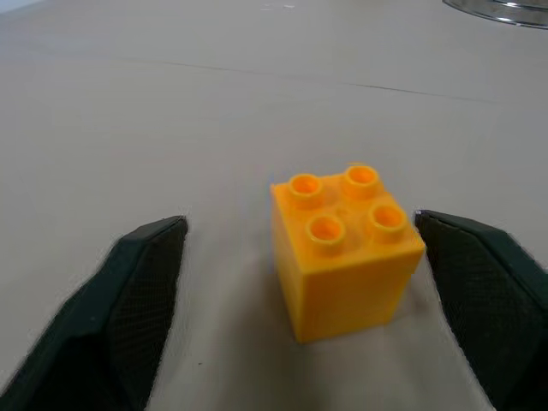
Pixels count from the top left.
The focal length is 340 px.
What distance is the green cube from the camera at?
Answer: Not found.
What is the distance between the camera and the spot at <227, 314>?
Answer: About 3.9 inches.
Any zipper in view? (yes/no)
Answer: No.
